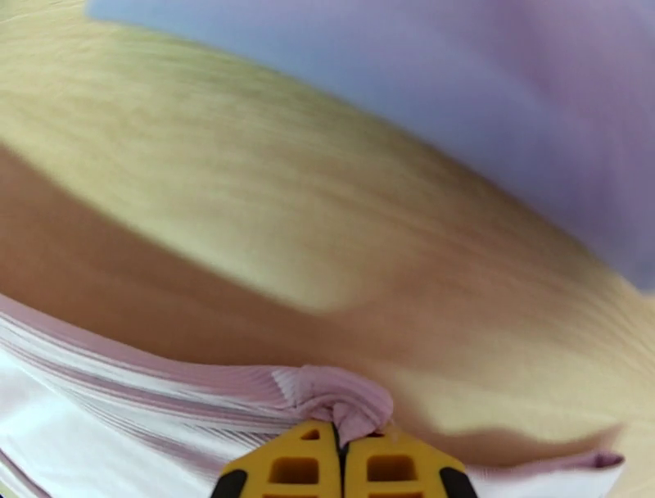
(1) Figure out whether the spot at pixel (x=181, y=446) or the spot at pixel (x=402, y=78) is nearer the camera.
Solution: spot at pixel (x=402, y=78)
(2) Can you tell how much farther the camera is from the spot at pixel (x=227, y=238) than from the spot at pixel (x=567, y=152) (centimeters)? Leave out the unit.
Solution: 2.7
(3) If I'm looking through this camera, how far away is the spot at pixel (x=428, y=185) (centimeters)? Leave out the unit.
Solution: 9.6
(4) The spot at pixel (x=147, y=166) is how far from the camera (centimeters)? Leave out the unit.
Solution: 9.2
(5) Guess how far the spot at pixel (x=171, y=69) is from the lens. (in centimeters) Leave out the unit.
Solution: 8.6
